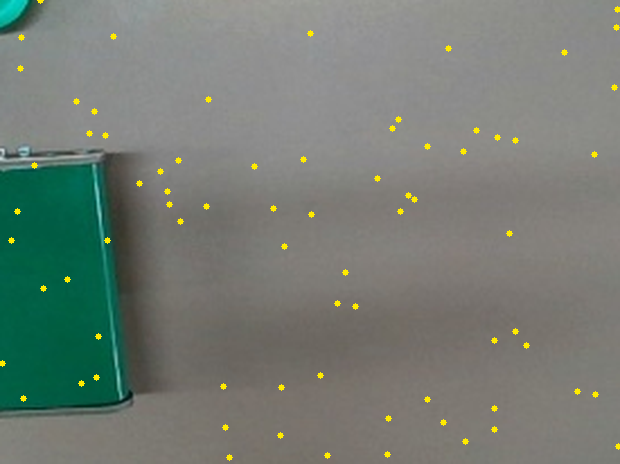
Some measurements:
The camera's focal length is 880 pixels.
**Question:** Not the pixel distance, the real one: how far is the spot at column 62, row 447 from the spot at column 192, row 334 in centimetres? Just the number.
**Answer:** 12.9

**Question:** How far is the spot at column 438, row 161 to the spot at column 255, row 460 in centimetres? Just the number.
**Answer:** 24.6

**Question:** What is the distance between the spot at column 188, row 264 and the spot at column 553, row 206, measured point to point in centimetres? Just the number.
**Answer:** 24.4

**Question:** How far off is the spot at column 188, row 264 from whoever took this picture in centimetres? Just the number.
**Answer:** 58.4

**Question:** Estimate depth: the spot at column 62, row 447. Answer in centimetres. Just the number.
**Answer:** 61.7

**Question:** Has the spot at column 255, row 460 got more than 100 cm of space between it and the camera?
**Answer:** No

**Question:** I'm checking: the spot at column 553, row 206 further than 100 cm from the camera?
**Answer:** No

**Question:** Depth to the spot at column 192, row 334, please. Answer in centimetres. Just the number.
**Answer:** 59.6

